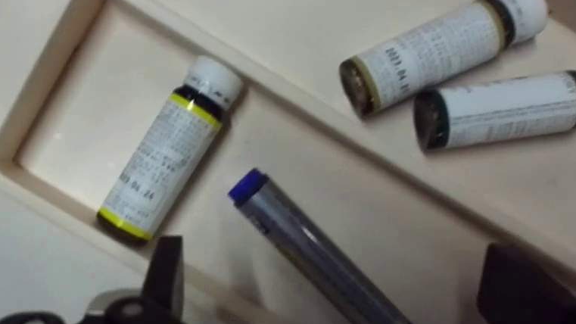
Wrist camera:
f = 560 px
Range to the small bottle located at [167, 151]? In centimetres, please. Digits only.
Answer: 20.8
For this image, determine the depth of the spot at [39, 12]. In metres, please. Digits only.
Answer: 0.201
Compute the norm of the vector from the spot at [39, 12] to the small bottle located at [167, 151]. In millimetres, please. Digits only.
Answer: 70
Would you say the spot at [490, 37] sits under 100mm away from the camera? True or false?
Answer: false
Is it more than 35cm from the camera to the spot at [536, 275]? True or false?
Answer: false
